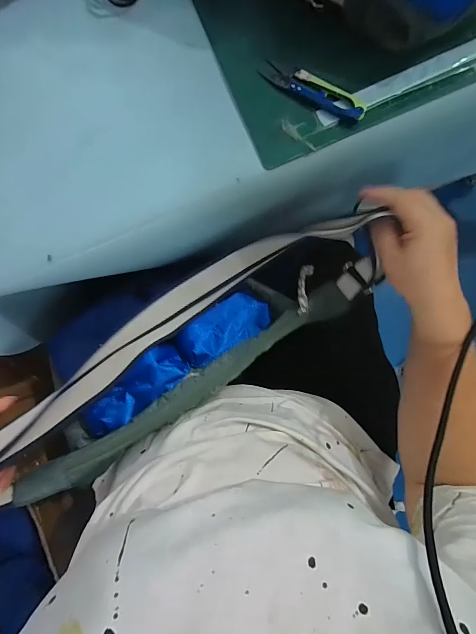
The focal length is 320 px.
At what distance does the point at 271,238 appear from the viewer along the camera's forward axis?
40.1cm

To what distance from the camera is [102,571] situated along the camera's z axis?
19.9 cm

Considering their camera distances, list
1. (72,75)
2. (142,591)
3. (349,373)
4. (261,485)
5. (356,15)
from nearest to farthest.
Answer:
(142,591) → (261,485) → (356,15) → (72,75) → (349,373)

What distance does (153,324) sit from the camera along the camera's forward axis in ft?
1.331

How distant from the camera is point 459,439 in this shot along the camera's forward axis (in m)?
0.329

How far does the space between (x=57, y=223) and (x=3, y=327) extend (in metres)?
0.155

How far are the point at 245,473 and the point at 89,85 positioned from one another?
0.433 metres

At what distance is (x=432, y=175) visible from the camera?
52.4cm

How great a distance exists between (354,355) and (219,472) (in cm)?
34.0

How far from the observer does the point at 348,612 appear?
0.609 ft

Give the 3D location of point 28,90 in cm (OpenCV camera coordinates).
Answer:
(-22.3, -24.1, 34.4)

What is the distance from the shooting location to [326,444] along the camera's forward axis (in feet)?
1.288

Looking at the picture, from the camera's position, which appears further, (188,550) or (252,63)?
(252,63)

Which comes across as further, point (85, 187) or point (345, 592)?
point (85, 187)

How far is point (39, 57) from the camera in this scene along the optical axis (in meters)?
0.348

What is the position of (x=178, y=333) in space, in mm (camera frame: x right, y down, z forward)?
(-77, 22, 418)

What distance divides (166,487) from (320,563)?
0.524 ft

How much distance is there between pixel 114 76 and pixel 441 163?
0.481 meters

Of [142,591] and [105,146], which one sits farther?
[105,146]

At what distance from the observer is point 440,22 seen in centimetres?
30.1

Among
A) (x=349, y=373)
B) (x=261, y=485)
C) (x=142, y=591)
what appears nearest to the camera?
(x=142, y=591)

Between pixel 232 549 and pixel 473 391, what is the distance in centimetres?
28.0

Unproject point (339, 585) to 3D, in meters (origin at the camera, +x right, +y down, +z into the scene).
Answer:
(0.061, 0.162, 0.194)
